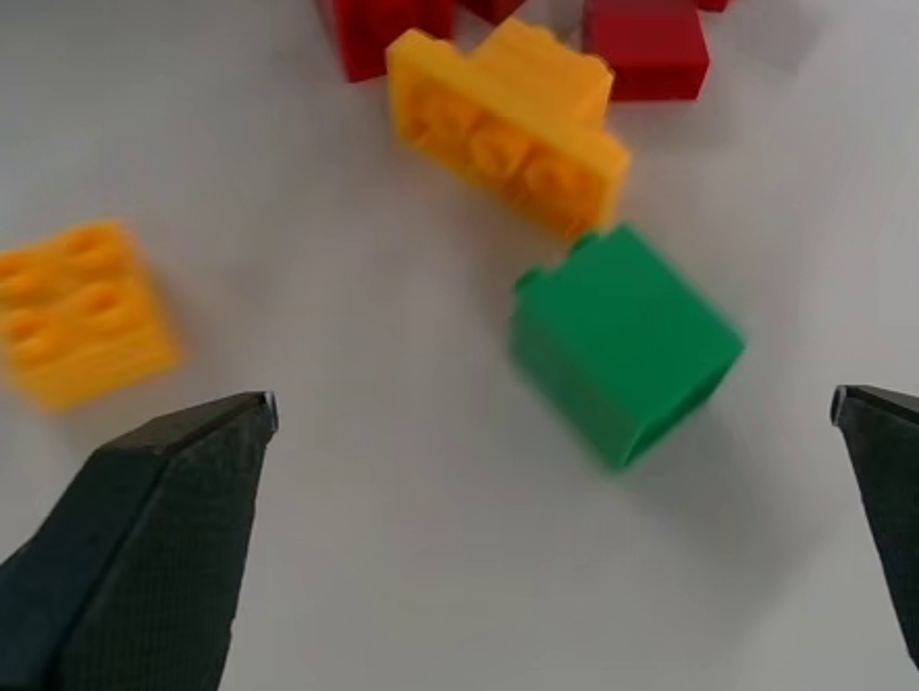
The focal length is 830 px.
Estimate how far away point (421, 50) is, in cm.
19.4
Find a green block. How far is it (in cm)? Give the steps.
Pixel: (618, 340)
Opposite edges: (550, 396), (681, 277)
Size in the image = sqrt((681 - 550)^2 + (396 - 277)^2) = 177 px
Physical size: about 3.8 cm
Distance from the camera = focal length * physical size / size in the image = 830 * 3.8 / 177 = 17.8 cm
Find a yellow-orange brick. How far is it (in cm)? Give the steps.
Pixel: (82, 329)
Opposite edges: (48, 242), (103, 392)
Size in the image = sqrt((103 - 48)^2 + (392 - 242)^2) = 160 px
Physical size: about 3.3 cm
Distance from the camera = focal length * physical size / size in the image = 830 * 3.3 / 160 = 17.1 cm
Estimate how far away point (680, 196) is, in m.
0.22
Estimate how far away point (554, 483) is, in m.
0.18
